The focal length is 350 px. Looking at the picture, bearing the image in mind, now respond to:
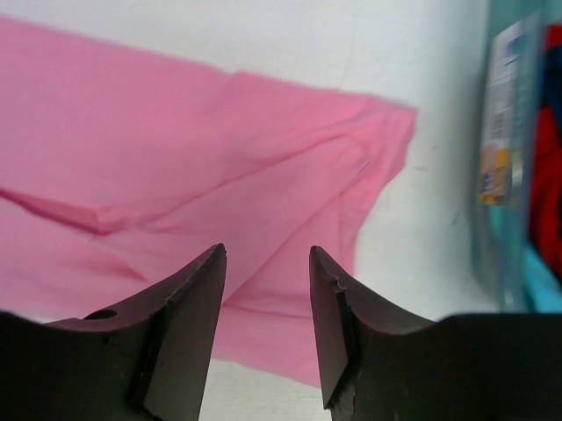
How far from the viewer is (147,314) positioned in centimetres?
7.5

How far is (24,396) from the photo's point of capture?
1.46 inches

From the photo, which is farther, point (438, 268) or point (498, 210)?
point (438, 268)

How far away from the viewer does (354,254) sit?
0.29 m

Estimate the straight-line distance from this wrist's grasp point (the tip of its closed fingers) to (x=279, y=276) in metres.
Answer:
0.14

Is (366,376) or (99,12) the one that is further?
(99,12)

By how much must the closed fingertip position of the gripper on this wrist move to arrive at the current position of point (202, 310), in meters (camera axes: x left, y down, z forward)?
(0.018, 0.013, -0.043)

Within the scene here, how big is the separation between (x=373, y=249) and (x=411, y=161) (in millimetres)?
80

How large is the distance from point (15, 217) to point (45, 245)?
3.0 cm

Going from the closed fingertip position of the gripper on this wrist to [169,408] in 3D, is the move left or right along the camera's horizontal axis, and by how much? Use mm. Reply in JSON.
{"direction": "left", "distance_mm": 20}

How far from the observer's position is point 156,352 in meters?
0.07

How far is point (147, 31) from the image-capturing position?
260 mm

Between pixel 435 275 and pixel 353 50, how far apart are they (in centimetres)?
20.3

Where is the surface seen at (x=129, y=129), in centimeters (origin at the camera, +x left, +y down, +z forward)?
(11.9, -6.8, 26.7)

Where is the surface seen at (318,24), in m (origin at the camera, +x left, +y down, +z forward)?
(-0.029, -0.151, 0.269)

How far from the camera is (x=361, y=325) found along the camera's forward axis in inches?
2.63

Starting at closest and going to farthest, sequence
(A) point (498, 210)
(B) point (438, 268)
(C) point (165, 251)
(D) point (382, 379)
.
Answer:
(D) point (382, 379), (A) point (498, 210), (C) point (165, 251), (B) point (438, 268)

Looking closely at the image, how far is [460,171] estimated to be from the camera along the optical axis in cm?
29.1

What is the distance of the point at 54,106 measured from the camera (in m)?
0.26

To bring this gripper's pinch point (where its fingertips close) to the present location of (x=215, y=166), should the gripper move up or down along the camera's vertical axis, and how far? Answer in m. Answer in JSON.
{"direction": "up", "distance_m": 0.056}

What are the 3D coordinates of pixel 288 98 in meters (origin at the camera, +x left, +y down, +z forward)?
(-0.006, -0.093, 0.274)

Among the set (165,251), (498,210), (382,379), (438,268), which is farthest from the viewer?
(438,268)

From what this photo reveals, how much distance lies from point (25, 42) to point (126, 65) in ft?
0.24

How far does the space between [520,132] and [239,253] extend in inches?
8.48

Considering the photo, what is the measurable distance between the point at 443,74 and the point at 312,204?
0.15 m

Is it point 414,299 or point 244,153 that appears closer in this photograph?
point 244,153

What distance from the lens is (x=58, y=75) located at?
0.848ft
